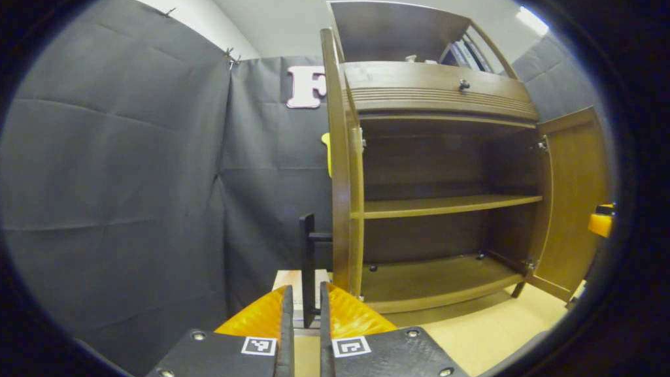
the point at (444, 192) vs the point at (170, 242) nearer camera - the point at (170, 242)
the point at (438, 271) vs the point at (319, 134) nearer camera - the point at (438, 271)
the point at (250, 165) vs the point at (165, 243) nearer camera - the point at (165, 243)
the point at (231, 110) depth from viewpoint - 1034 mm
